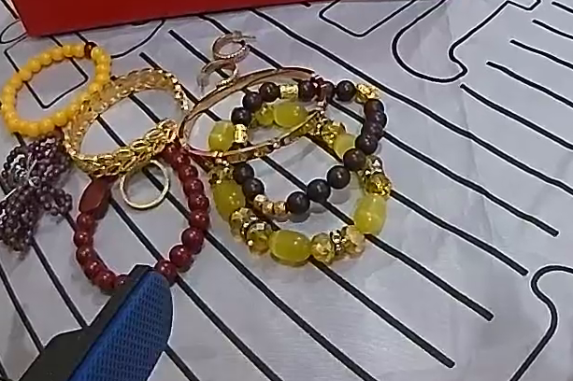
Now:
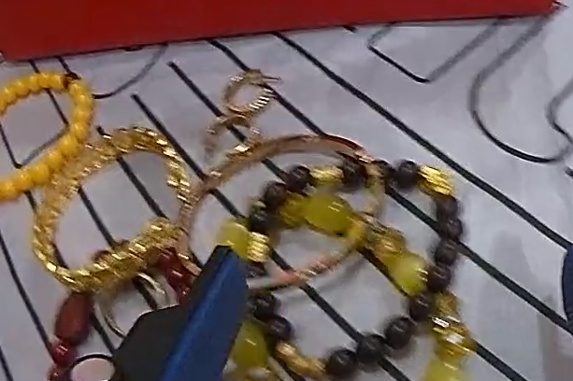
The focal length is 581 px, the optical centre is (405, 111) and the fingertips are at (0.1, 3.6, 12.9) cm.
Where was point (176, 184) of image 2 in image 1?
[176, 107]
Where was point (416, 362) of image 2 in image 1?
[350, 205]
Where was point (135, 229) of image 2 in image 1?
[144, 138]
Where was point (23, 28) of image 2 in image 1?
[50, 8]
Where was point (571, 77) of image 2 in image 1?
[467, 31]
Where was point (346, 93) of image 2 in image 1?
[302, 45]
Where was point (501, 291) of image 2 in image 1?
[412, 160]
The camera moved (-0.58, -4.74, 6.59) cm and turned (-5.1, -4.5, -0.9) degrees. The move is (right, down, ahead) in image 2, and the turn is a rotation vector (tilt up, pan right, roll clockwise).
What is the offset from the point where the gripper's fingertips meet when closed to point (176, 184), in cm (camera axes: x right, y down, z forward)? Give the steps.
Same point in image 1: (176, 107)
Lens distortion: large, but it mostly cancels out here
With the camera's turn undone = (176, 107) rotated by (5.1, 4.5, 0.9) degrees = (227, 53)
Shift in y = 53 - 184 = -131 px
Pixels from centre = 53 - 111 = -58 px
Depth = (focal length * move down - pixels from centre * move ahead) / shift = (581 * (-4.74) - (-58) * 6.59) / (-131) = (-2753.94 - (-382.22)) / (-131) = -2371.72 / (-131) = 18.1 cm
Right of the camera ≈ -7.6 cm
Down from the camera ≈ 2.4 cm
Offset = (right, down, depth) - fingertips = (-7.6, 2.4, 18.1) - (0.1, 3.6, 12.9) = (-7.7, -1.2, 5.2) cm
Between the fingers? no
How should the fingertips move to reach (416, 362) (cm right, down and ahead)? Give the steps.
Same point in image 1: (350, 205)
Lens distortion: too large to triangulate
Depth by eye ≈ 13.3 cm
Right of the camera ≈ 0.3 cm
Down from the camera ≈ 6.2 cm
Offset = (right, down, depth) - fingertips = (0.3, 6.2, 13.3) - (0.1, 3.6, 12.9) = (0.2, 2.6, 0.4) cm
Between the fingers? no
